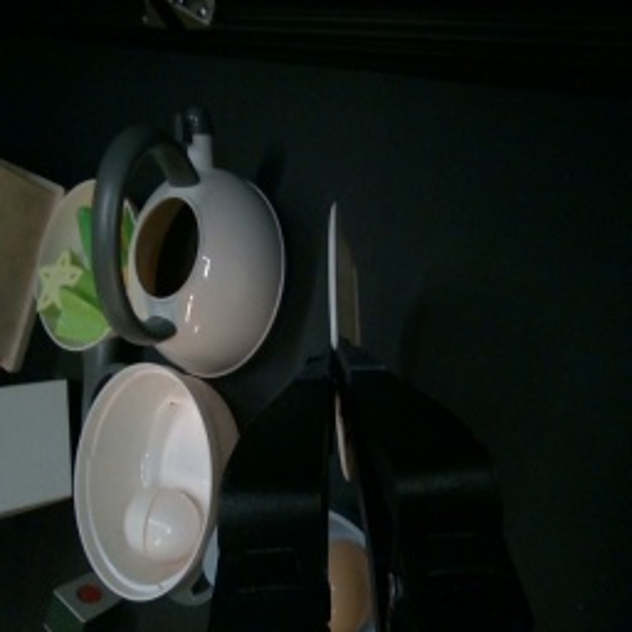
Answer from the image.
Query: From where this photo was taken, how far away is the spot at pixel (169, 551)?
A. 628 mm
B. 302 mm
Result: B
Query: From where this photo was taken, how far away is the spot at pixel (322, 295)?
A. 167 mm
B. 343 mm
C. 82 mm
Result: B
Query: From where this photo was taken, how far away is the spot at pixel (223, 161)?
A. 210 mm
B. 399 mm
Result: B
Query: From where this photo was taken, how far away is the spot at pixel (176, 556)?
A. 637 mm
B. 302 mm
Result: B
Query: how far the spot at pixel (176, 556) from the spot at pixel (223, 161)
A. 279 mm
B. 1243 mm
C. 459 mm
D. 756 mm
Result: A
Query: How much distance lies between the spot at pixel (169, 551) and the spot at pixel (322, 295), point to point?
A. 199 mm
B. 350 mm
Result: A
